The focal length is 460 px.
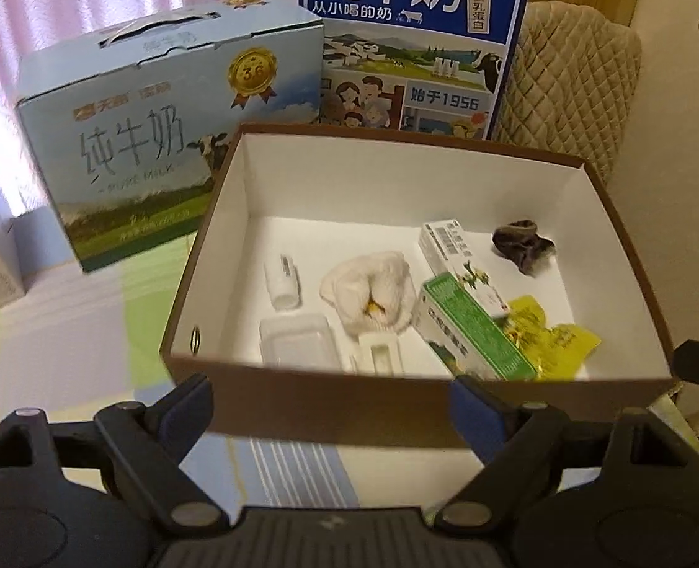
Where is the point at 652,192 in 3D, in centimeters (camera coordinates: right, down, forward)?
(61.2, -17.9, 77.7)

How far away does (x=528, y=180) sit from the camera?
1.413ft

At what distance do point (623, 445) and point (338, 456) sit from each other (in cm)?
28.0

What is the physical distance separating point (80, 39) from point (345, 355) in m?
0.381

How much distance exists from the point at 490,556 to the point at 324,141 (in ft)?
1.294

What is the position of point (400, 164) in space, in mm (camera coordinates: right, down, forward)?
(49, -112, 424)

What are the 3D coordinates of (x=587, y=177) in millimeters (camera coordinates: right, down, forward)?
(232, -102, 401)

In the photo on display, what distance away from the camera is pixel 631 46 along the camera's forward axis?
63.2cm

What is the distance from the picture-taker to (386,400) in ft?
0.864

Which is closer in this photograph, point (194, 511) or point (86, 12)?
point (194, 511)

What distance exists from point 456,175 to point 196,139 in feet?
0.804

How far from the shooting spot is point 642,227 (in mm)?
827

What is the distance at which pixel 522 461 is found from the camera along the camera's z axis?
0.077m

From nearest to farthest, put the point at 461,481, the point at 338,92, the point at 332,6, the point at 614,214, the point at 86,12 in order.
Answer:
1. the point at 461,481
2. the point at 614,214
3. the point at 332,6
4. the point at 338,92
5. the point at 86,12

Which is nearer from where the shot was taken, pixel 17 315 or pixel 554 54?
pixel 17 315

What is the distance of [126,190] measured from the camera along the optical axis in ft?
1.241

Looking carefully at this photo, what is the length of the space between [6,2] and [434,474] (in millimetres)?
1357

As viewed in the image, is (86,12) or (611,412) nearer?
(611,412)

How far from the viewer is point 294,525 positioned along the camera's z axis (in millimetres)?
59

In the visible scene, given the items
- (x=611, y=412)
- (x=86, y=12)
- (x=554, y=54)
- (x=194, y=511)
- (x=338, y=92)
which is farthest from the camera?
(x=86, y=12)

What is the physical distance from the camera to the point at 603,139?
762mm

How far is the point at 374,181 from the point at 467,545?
16.12 inches

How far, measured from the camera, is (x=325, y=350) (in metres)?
0.388
